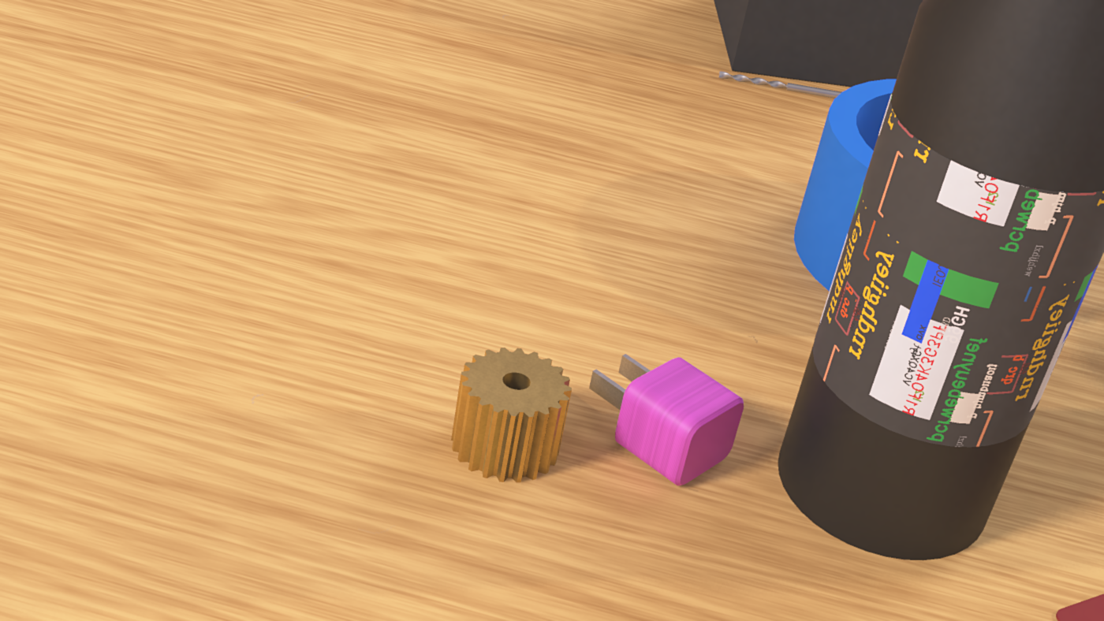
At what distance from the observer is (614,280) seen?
491 millimetres

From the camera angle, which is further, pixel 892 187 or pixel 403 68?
pixel 403 68

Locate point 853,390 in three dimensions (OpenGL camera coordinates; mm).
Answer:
(77, -20, -383)

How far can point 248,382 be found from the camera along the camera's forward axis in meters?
0.42

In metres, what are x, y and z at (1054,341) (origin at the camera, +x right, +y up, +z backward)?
(0.123, -0.008, -0.368)

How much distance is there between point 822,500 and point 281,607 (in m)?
0.15

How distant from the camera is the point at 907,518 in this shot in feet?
1.29

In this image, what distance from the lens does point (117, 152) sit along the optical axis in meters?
0.51

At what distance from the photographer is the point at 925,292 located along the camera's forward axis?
358 mm

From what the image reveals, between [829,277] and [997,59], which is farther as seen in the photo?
[829,277]

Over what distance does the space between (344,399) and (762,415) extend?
0.12m

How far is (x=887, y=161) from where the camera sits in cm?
35.9

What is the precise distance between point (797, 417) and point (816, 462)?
1.5 cm

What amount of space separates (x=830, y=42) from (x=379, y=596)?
36.1 cm

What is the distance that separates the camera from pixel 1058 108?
0.33m

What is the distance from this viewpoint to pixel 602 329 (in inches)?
18.39

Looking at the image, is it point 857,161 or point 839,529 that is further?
point 857,161
